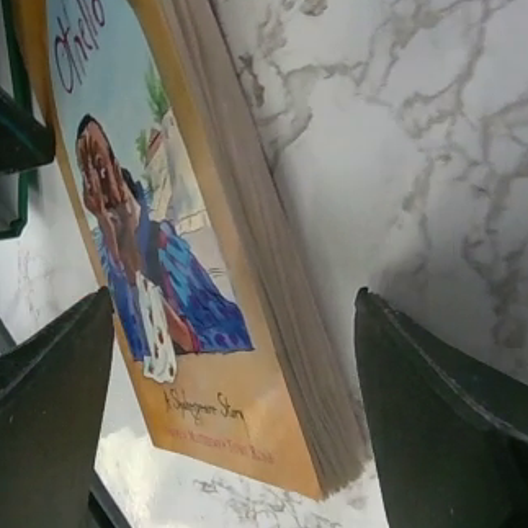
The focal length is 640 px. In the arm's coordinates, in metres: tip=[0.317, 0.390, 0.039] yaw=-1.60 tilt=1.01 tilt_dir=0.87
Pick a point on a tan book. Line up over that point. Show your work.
Tan book: pixel (239, 381)
Where the gripper would land: (274, 293)
Error right in the image ≈ -0.014 m
Error up in the image ≈ -0.032 m
Image right, in the arm's axes = (cos(yaw), sin(yaw)) = (cos(-1.60), sin(-1.60)) = (-0.029, -1.000)
Image up, in the arm's axes = (-sin(yaw), cos(yaw)) = (1.000, -0.029)
Move = error right · image right + error up · image up = -0.014 · (-0.029, -1.000) + (-0.032) · (1.000, -0.029) = (-0.032, 0.015) m
Target = tip + move = (0.317, 0.390) + (-0.032, 0.015) = (0.285, 0.405) m
Length of the move = √((-0.032)² + 0.015²) = 0.035 m
Lined up to begin with (within 0.02 m)? 0.035 ≥ 0.02, so no
